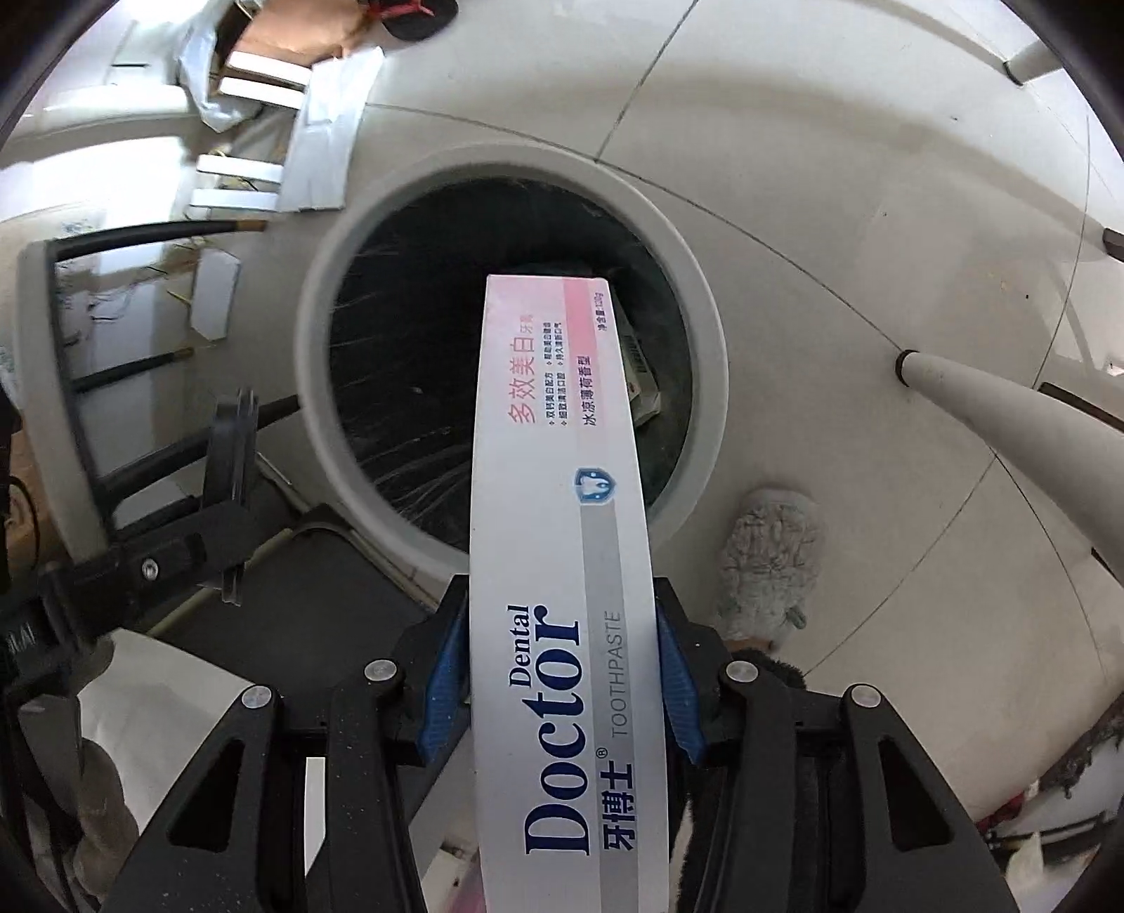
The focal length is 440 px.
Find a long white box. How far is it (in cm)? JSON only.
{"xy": [567, 708], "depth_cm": 8.3}
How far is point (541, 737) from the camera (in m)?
0.079
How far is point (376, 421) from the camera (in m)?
0.265
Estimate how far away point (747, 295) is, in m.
0.341
